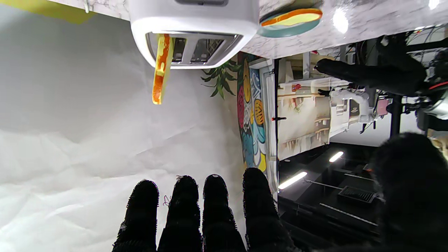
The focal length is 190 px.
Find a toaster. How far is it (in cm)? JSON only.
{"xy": [210, 26], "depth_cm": 18.1}
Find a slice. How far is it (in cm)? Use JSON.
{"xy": [165, 44], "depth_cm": 21.1}
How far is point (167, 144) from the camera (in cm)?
79.0
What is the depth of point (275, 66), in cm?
140.8
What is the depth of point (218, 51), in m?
0.280
